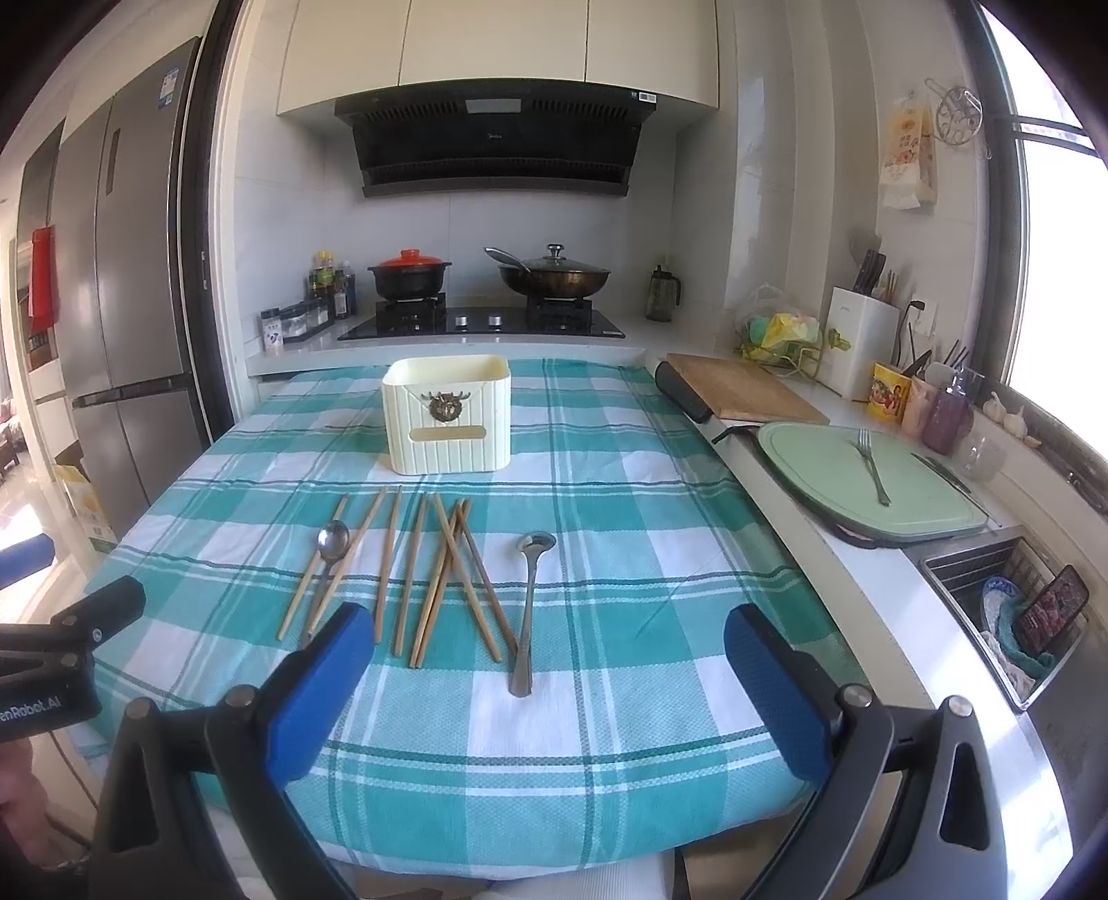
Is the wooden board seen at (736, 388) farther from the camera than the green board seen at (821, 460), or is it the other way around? The wooden board is deeper.
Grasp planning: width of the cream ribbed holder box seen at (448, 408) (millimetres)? 157mm, roughly.
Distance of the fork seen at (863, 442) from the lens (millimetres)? The depth is 512mm.
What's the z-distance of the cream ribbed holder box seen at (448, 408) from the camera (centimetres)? The depth is 49.9cm.
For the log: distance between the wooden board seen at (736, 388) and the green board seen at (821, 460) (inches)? Best guess: 9.6in.
